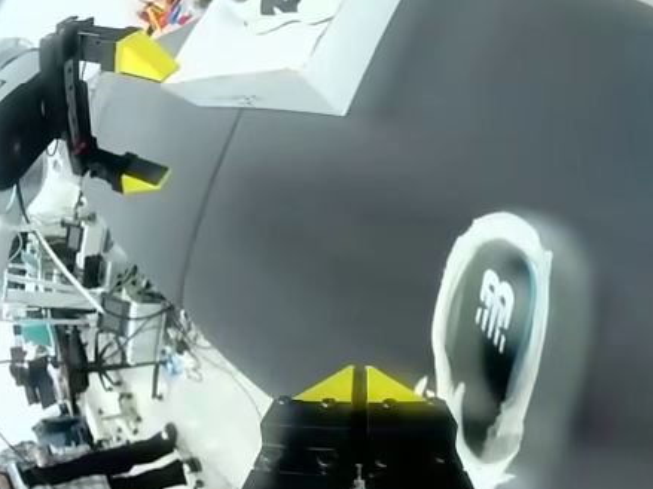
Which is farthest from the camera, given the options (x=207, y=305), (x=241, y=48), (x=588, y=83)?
(x=241, y=48)

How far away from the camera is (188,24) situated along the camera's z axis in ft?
2.52

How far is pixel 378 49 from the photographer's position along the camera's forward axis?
0.36 meters

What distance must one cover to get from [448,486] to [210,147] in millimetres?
568

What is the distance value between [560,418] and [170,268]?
0.63m

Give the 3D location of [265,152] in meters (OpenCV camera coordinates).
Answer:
(-0.090, -0.132, 0.435)

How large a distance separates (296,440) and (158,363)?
214.1cm

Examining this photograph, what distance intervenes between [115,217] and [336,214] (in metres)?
0.76

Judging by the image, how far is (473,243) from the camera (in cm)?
19.2

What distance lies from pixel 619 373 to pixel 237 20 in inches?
31.59

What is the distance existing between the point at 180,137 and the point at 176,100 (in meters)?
0.15

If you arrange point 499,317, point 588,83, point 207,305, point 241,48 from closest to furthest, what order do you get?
point 499,317
point 588,83
point 207,305
point 241,48

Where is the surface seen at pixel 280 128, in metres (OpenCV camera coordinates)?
(-0.069, -0.165, 0.427)

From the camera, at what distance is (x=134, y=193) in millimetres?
696

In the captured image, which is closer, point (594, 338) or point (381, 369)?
point (594, 338)

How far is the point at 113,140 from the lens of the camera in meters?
0.92

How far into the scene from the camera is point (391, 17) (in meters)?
0.35

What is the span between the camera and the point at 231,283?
1.446 feet

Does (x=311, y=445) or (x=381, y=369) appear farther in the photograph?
(x=381, y=369)

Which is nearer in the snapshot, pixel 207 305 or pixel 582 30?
pixel 582 30

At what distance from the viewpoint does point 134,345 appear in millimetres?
1609

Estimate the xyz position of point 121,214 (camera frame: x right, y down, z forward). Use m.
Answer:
(-0.578, -0.086, 0.741)

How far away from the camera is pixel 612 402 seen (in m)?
0.17
